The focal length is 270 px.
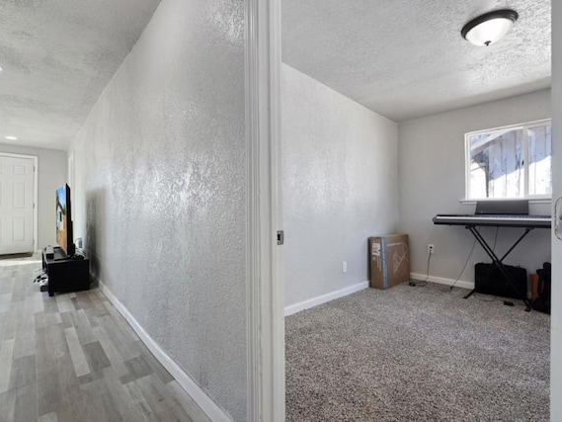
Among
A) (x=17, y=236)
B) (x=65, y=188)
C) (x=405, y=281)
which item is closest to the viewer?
(x=65, y=188)

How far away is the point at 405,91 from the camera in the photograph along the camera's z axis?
313 centimetres

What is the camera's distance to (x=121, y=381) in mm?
1552

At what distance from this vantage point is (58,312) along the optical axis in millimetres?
2542

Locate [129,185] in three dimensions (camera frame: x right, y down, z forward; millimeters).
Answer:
(-1266, -216, 2274)

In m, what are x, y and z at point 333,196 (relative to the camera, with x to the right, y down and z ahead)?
(0.59, -0.17, 3.14)

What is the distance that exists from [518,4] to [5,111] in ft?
18.6

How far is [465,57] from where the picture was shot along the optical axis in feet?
8.05

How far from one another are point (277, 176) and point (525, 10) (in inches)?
85.8

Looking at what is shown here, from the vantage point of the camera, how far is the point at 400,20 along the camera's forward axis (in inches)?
77.9

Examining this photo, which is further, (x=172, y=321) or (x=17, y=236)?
(x=17, y=236)

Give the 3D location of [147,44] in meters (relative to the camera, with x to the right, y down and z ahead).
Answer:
(-1.02, -1.27, 2.07)

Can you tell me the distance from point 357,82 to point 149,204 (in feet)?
7.86

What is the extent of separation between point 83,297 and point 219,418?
2562 mm

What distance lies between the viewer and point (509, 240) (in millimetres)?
3256

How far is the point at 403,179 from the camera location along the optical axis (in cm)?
415

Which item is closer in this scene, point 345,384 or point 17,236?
point 345,384

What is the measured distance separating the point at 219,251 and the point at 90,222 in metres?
3.42

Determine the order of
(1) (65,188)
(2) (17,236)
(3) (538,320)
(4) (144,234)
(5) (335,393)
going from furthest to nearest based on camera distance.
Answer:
(2) (17,236), (1) (65,188), (3) (538,320), (4) (144,234), (5) (335,393)

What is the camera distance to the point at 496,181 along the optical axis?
11.2 feet

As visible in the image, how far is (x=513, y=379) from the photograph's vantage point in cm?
164

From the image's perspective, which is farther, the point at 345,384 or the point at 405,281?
the point at 405,281

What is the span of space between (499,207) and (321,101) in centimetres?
243
